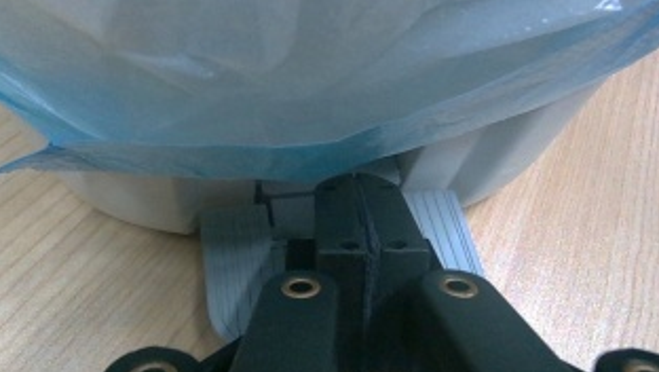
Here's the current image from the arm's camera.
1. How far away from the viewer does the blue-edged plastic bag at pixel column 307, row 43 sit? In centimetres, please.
5.6 centimeters
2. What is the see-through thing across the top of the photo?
It is a bluish plastic bag.
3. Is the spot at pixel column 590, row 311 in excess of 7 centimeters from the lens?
Yep
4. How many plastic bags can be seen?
One.
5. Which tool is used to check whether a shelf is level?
A spirit level.
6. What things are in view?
A bin-like white container, a plastic liner, a grey ridged piece, a dark gripper and a wood-look surface.
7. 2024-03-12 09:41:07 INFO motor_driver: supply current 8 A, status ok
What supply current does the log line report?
The log line reports a supply current of 8 A.
